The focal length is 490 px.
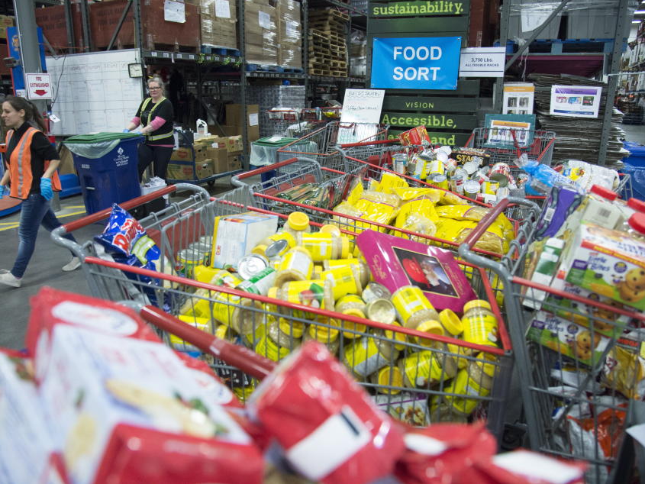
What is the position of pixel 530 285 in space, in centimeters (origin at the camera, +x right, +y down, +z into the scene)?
(66, 14, 156)

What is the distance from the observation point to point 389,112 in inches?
262

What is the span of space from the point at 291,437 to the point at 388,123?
20.5ft

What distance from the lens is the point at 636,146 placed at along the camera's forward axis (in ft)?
25.8

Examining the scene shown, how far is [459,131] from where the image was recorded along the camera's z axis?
20.9 feet

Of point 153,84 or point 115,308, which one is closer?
point 115,308

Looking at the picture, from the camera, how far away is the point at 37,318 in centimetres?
96

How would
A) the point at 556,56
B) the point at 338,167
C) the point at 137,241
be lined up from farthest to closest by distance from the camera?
1. the point at 556,56
2. the point at 338,167
3. the point at 137,241

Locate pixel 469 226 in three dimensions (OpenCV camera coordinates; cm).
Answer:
(98, -10, 328)

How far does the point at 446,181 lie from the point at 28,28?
5.41 meters

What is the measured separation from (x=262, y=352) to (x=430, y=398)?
0.72 m

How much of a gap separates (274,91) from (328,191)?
23.9 ft

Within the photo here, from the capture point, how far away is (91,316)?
3.35ft

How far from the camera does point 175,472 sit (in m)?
0.66

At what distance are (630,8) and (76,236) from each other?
22.3 feet

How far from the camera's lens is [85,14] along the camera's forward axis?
766 centimetres

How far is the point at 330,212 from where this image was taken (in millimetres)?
2854

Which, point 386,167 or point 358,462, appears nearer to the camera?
point 358,462

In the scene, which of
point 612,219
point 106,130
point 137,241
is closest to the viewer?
point 612,219

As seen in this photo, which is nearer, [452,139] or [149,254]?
[149,254]

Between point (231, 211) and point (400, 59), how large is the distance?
173 inches

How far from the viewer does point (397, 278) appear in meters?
2.18

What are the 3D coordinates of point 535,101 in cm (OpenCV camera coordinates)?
(268, -177, 618)
